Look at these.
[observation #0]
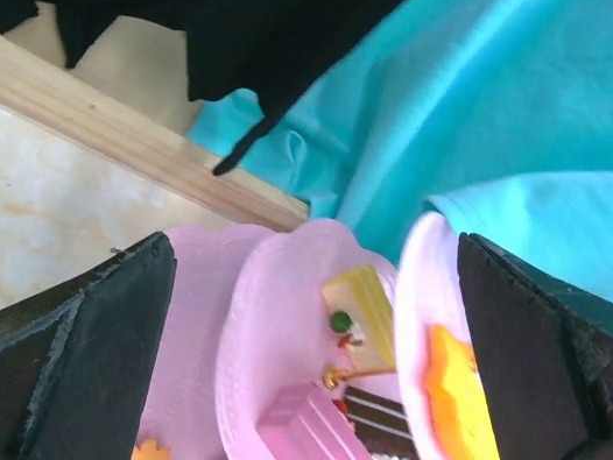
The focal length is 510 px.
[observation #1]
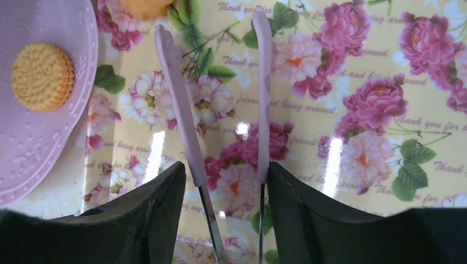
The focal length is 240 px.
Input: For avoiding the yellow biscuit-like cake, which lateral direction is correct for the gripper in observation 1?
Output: right
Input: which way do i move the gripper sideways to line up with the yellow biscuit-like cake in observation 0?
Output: right
